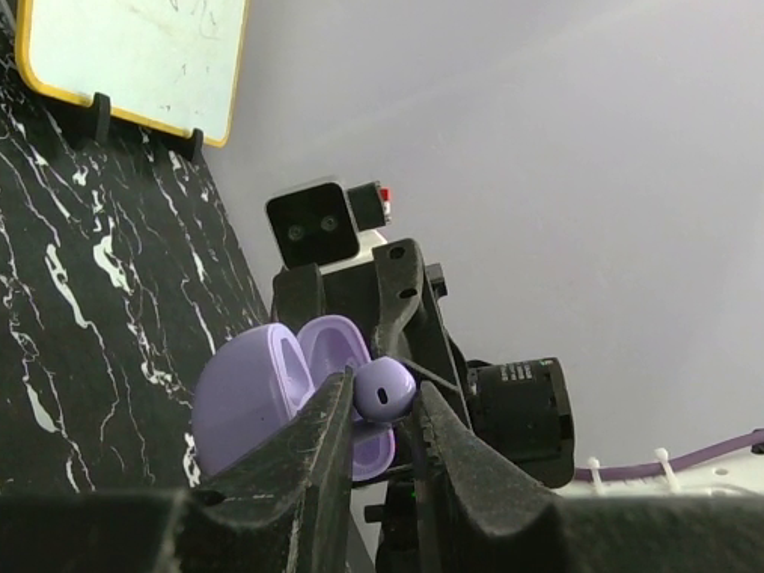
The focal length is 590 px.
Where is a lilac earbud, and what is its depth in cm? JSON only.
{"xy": [385, 395], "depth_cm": 13.9}
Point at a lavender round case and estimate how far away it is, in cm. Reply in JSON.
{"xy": [256, 380], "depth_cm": 15.0}
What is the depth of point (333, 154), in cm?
64.7
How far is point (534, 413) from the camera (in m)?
0.315
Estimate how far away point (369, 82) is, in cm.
63.0
